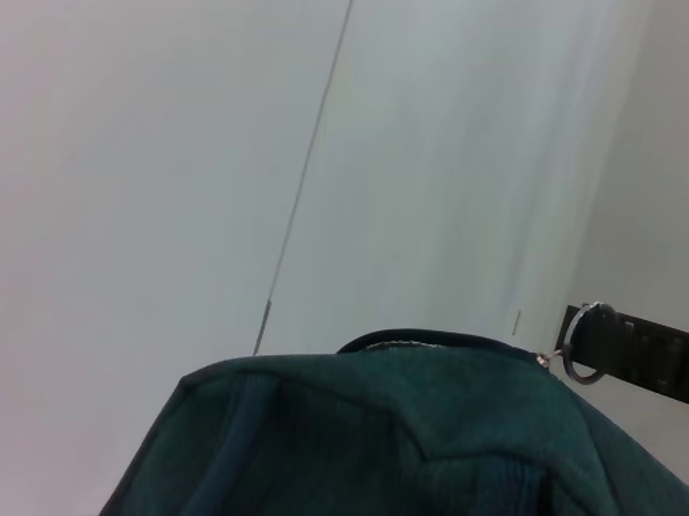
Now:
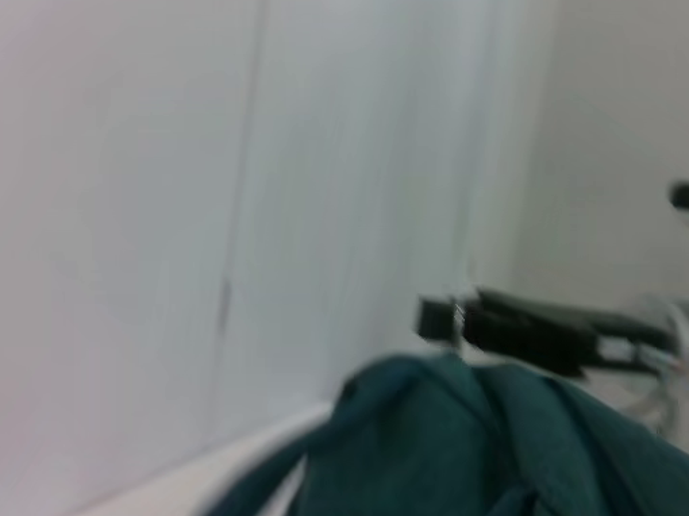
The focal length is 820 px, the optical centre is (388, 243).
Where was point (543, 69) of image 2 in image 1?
[609, 132]
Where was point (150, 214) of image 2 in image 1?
[201, 219]
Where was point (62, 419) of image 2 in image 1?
[83, 423]
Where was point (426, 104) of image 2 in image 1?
[490, 149]
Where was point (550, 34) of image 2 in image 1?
[619, 97]
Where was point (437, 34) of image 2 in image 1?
[509, 79]
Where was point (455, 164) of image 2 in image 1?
[513, 214]
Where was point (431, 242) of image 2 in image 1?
[480, 291]
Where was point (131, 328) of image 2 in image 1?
[167, 337]
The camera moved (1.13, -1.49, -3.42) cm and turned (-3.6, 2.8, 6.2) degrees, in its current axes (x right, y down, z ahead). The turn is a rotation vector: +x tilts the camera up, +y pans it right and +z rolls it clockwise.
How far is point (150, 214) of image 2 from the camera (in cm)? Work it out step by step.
Match in image 1: (201, 219)
Lens distortion: small
Without the rotation = (201, 219) rotated by (3.6, -2.8, -6.2) degrees = (153, 190)
Shift in y = 190 − 214 = -24 px
Pixels from centre = 190 − 243 = -53 px
Depth = (focal length × move down − pixels from centre × move ahead) ÷ shift = (820 × (-1.49) − (-53) × (-3.42)) ÷ (-24) = (-1221.8 − 181.26) ÷ (-24) = -1403.06 ÷ (-24) = 58.5 cm
